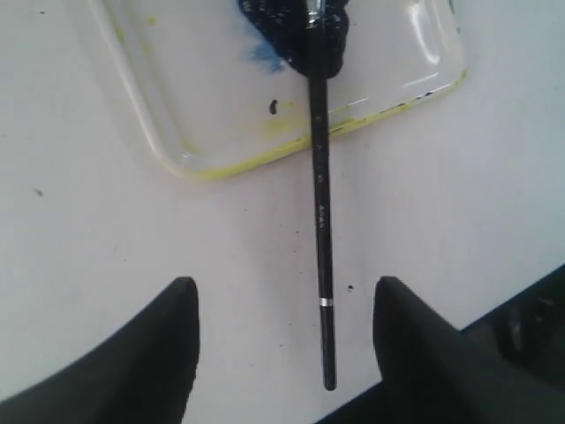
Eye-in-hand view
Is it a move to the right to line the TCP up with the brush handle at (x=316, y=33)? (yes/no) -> Yes
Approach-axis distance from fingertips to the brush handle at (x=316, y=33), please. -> 0.212 meters
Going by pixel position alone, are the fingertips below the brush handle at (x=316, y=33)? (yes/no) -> Yes
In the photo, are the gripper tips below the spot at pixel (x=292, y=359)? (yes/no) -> No
